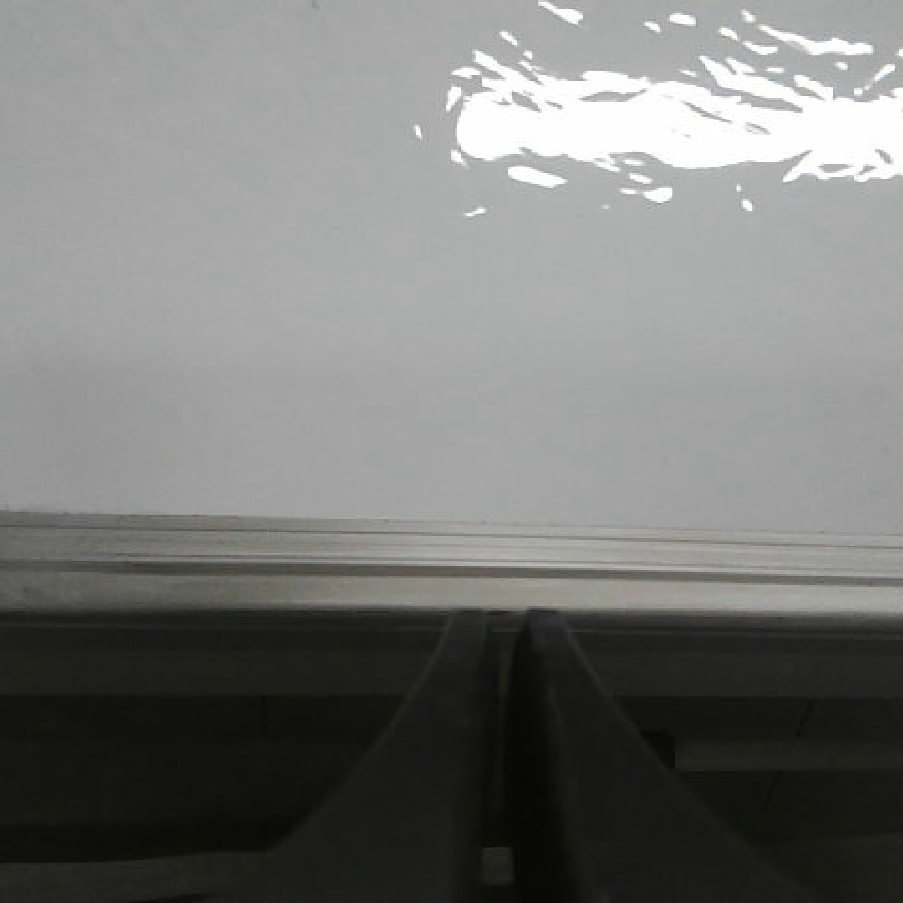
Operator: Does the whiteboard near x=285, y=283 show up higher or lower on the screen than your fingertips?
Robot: higher
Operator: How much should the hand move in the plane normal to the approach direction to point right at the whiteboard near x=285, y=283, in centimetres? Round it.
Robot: 4 left, then 3 up
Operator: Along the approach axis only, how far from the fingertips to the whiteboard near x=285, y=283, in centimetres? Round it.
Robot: 9
